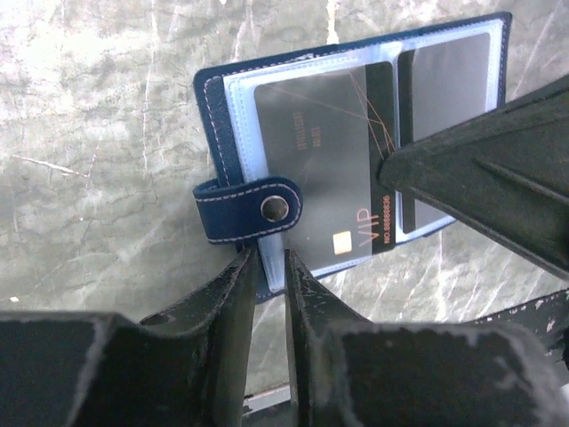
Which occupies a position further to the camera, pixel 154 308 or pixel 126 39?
pixel 154 308

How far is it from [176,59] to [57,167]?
54 millimetres

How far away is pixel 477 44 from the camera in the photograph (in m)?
0.16

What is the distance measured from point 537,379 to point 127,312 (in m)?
0.14

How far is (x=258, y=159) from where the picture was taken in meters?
0.14

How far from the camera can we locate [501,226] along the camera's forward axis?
0.13m

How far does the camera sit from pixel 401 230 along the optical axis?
172 mm

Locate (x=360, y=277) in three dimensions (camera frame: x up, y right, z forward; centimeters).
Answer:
(-3.3, 4.2, 19.0)

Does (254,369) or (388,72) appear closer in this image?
(388,72)

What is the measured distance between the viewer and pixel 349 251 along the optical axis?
0.540 ft

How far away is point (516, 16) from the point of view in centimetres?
17.4

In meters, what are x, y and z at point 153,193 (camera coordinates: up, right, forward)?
(0.008, -0.049, 0.131)

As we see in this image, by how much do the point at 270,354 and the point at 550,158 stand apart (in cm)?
14.8

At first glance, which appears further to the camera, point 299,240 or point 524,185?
point 299,240

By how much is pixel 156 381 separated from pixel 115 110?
101 millimetres

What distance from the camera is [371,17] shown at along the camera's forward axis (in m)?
0.14

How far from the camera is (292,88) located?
0.427 ft

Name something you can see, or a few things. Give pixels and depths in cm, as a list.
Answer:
- card holder [213,116]: 12.7 cm
- grey credit card [320,160]: 14.2 cm
